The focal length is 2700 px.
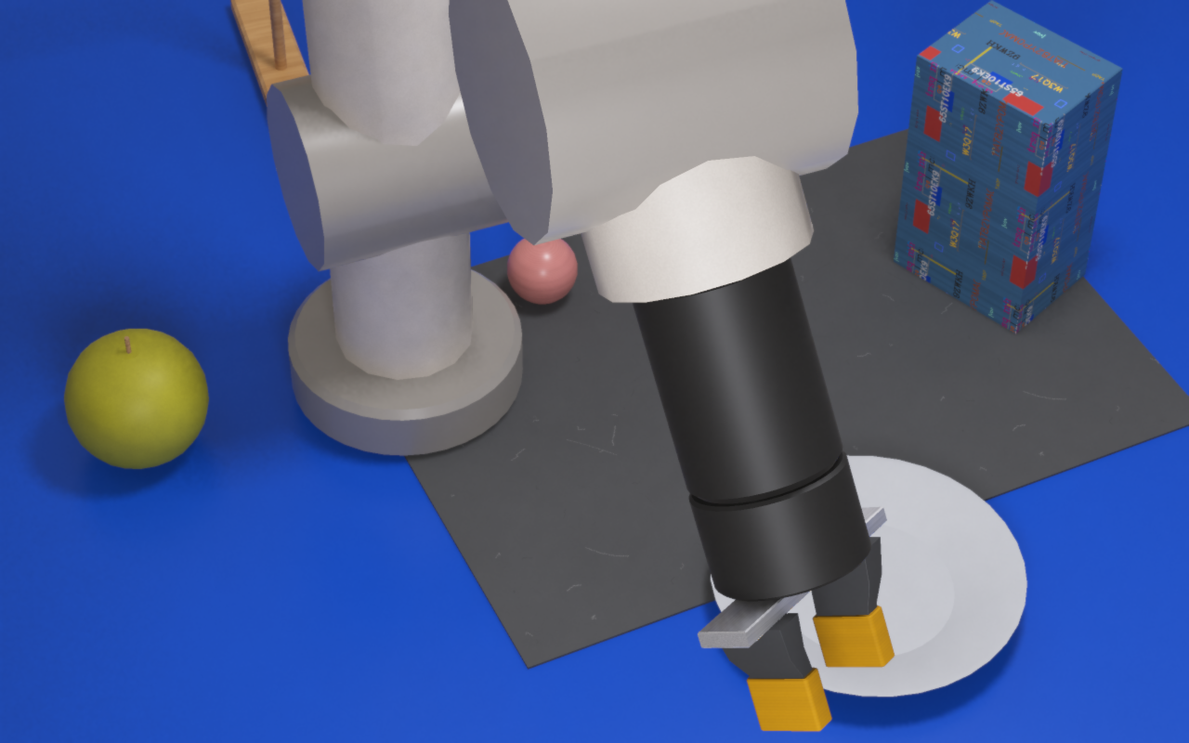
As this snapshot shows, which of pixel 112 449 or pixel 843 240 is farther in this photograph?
pixel 843 240

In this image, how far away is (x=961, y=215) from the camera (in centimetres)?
149.1

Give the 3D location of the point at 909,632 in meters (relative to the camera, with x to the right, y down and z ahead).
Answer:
(0.159, 0.131, 1.357)

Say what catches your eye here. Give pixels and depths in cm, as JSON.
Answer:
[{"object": "box", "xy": [1004, 163], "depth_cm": 144.5}]

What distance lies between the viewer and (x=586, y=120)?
827 mm

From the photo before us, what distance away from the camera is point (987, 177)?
1.460m

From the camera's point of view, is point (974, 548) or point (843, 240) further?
point (843, 240)

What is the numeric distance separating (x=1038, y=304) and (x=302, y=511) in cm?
43.0

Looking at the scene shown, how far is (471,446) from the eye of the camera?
1451 mm

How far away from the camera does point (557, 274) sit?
1503 millimetres

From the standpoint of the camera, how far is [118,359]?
1.400 m

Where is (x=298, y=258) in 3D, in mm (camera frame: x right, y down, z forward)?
(-171, -65, 1557)

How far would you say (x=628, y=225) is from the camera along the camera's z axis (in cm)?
86.4

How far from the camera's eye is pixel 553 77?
823mm

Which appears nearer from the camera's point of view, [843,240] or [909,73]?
[843,240]

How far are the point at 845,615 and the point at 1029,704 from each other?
1.340 feet

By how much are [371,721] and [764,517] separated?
0.475m

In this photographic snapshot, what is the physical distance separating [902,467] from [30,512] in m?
0.459
